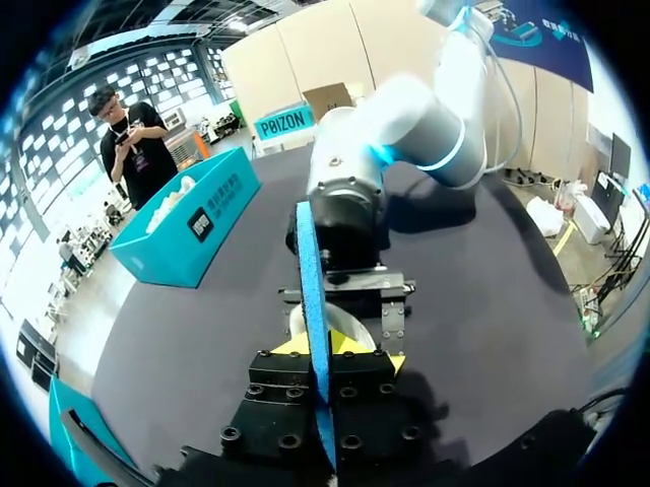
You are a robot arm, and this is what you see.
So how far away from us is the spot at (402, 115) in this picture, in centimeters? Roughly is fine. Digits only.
19
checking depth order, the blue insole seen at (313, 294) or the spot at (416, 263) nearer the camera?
blue insole seen at (313, 294)
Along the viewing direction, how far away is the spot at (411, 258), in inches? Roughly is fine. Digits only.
11
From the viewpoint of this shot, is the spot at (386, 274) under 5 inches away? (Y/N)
N
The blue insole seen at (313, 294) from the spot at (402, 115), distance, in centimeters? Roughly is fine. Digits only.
21
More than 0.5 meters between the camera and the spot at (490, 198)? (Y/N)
N
